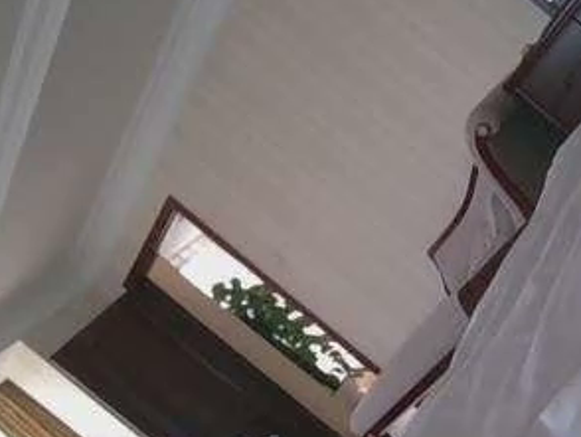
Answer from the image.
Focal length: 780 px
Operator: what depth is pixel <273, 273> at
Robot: 4.85m
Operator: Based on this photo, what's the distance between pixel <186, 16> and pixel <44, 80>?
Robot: 0.94m
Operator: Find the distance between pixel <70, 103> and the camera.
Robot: 4.08m
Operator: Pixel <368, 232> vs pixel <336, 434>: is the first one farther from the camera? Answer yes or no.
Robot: no
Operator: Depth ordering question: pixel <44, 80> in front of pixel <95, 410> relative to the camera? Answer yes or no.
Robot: yes
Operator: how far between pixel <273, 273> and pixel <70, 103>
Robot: 1.53m
